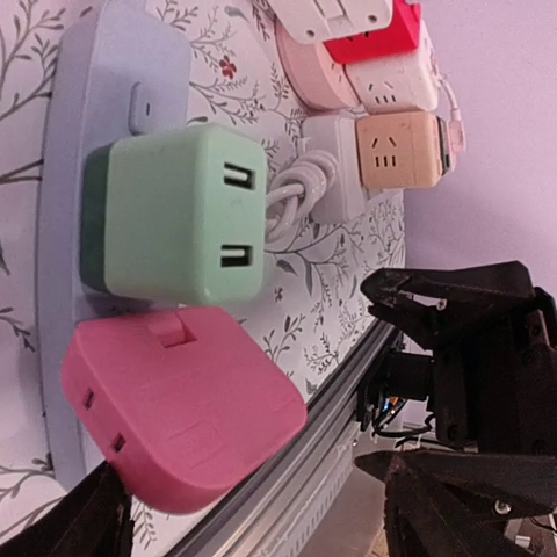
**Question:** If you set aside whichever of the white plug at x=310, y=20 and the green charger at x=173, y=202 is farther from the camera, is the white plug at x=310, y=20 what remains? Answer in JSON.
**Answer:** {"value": "no"}

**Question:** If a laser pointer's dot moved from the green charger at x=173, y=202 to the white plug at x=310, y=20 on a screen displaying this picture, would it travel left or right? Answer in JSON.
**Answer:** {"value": "right"}

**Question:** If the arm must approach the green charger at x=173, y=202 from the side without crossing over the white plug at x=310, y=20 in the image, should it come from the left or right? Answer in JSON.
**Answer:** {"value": "left"}

